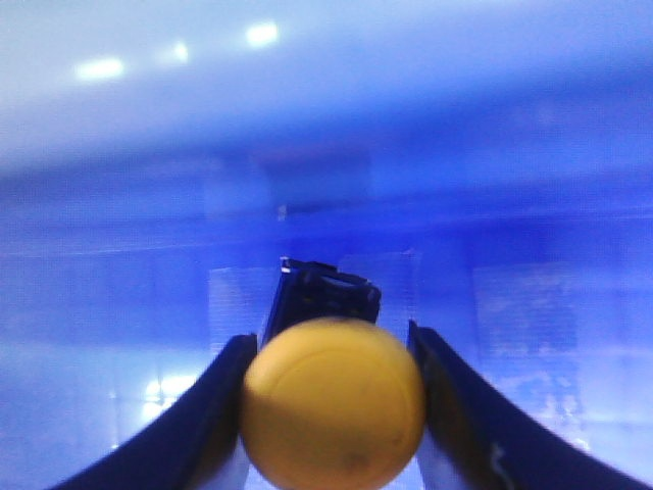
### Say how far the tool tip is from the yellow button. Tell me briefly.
2.3 cm in a straight line.

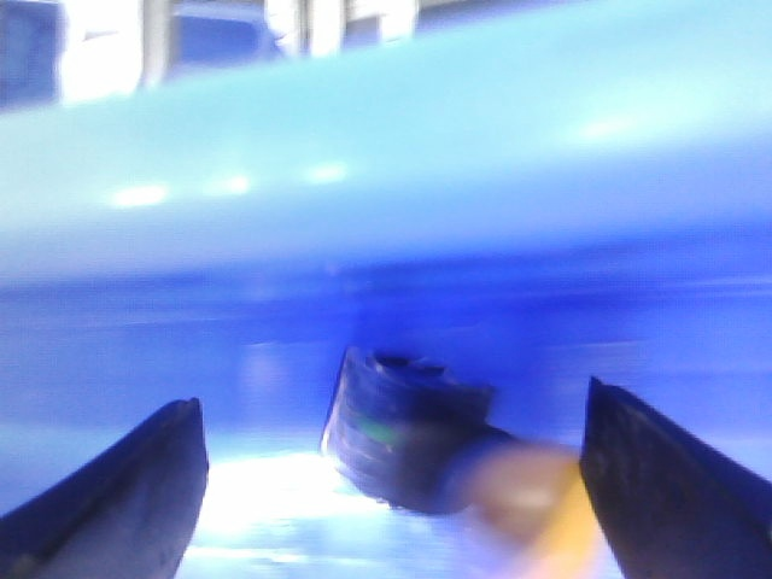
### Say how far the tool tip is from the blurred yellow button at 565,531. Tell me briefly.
6.4 cm in a straight line.

